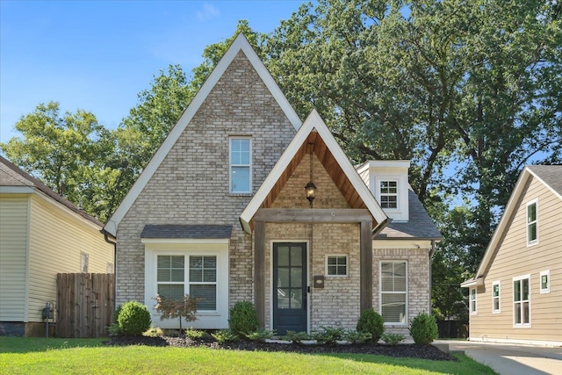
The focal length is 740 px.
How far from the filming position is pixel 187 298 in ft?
53.7

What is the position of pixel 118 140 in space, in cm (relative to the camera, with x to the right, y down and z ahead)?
(-874, -251, 3978)

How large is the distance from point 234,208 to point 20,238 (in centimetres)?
564

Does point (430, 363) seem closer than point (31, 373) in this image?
No

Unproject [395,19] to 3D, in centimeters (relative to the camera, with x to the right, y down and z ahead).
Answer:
(499, -731, 3212)

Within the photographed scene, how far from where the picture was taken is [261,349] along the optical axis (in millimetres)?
14727

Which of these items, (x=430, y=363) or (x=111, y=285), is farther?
(x=111, y=285)

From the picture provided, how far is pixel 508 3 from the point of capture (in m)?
30.9

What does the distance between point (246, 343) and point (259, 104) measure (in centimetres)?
622

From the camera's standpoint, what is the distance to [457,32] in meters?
31.7

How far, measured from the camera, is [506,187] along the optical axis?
3216 cm

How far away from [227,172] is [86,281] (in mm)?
5907

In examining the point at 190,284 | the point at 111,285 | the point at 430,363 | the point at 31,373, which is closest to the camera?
the point at 31,373

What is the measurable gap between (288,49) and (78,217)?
17.2 m

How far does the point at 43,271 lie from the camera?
20.1 metres

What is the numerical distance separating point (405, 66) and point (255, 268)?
63.0 feet

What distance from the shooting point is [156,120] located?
1527 inches

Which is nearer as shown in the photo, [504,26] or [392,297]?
[392,297]

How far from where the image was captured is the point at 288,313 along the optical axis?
18344 millimetres

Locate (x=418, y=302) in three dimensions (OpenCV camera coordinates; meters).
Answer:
(3.65, 3.06, 19.59)

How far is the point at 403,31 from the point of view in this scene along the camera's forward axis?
1259 inches

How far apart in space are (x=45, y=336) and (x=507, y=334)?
1600cm

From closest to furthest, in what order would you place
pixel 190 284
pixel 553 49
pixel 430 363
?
pixel 430 363, pixel 190 284, pixel 553 49
